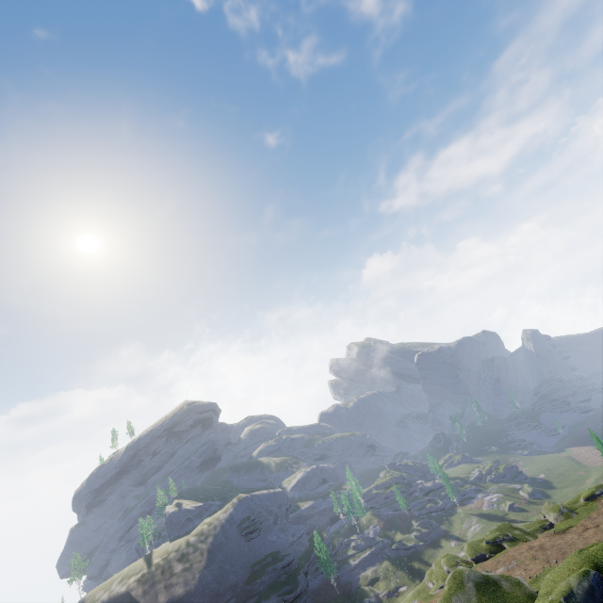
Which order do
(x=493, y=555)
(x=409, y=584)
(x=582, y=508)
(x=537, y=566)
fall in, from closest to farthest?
(x=537, y=566)
(x=493, y=555)
(x=582, y=508)
(x=409, y=584)

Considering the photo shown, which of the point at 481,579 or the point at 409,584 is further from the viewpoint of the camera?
the point at 409,584

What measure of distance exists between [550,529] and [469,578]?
29.2 meters

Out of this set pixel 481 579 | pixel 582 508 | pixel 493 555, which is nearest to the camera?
pixel 481 579

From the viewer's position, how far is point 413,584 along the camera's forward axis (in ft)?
254

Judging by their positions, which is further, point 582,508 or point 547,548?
point 582,508

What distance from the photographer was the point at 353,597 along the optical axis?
79.1m

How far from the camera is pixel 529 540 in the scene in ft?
150

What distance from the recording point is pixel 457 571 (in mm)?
31578

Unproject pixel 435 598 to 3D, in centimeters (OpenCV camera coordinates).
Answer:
(1840, 4073, 4131)

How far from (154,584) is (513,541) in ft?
276

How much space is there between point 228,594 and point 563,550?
77207 mm

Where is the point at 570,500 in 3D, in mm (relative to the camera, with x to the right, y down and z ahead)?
(47147, 34926, 52844)

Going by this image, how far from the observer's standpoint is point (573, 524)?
47.0 metres

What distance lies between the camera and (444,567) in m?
46.5

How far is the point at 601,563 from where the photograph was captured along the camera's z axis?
81.6 ft

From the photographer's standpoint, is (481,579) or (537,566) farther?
(537,566)

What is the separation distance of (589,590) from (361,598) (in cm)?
7502

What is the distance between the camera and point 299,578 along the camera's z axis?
260 ft

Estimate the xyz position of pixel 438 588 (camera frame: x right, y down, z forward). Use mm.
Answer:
(19608, 41036, 43125)

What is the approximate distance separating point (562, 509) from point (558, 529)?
5.07 meters

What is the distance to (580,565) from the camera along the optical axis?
25.5 metres

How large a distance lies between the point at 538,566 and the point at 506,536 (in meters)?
8.19
